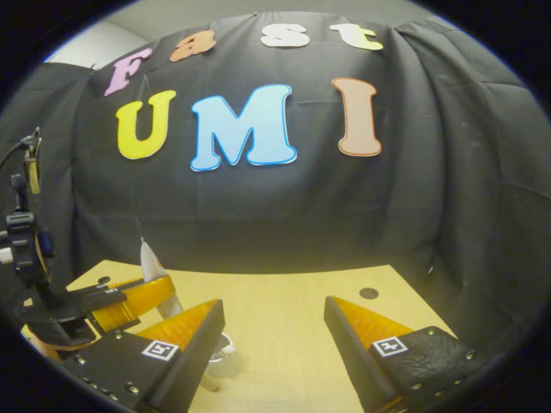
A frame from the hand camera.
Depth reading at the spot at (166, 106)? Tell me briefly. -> 59.3cm or so.
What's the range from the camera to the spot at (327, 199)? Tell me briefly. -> That's 57.7cm.
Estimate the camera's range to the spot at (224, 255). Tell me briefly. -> The depth is 64.0cm.
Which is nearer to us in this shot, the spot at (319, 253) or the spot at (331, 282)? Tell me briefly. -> Pretty sure it's the spot at (331, 282).
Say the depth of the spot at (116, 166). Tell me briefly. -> 63.8cm from the camera.
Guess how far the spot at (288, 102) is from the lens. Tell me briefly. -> Maybe 53.7cm.
